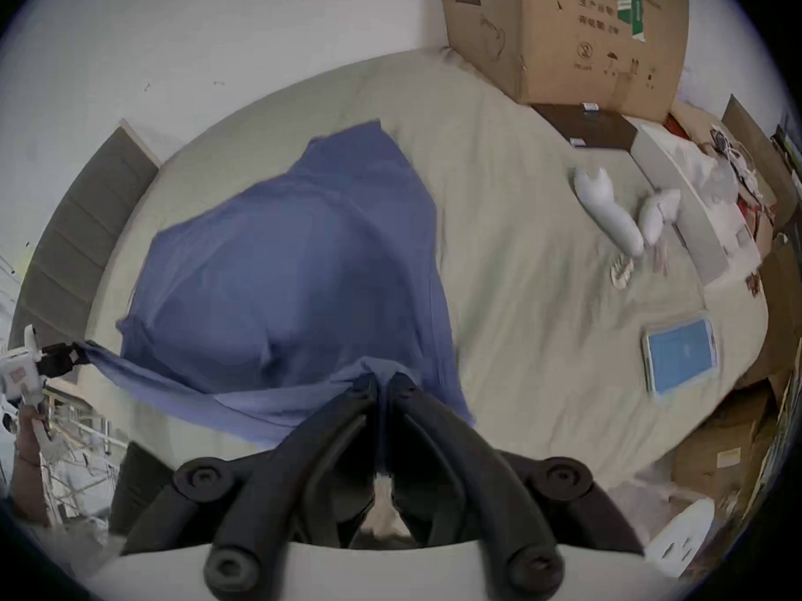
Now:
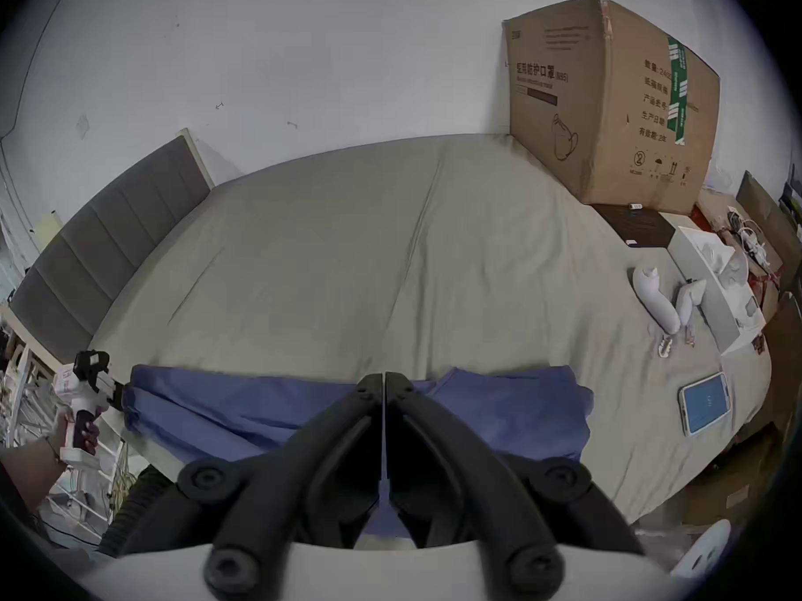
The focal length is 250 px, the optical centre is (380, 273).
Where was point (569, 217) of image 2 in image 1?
[497, 118]
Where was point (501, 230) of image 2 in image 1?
[406, 141]
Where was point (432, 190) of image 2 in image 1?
[343, 114]
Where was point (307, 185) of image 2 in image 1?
[233, 139]
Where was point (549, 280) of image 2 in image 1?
[455, 189]
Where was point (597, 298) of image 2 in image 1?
[520, 205]
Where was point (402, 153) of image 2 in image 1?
[326, 83]
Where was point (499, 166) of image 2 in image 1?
[424, 77]
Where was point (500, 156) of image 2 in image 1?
[429, 68]
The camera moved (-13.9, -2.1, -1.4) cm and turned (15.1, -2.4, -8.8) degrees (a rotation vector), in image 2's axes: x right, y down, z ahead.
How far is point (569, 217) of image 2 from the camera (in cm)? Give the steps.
In image 1: (497, 118)
Lens distortion: too large to triangulate
Depth by eye ≈ 41.9 cm
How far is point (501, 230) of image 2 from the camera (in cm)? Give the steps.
In image 1: (406, 141)
Lens distortion: too large to triangulate
Depth by eye ≈ 42.3 cm
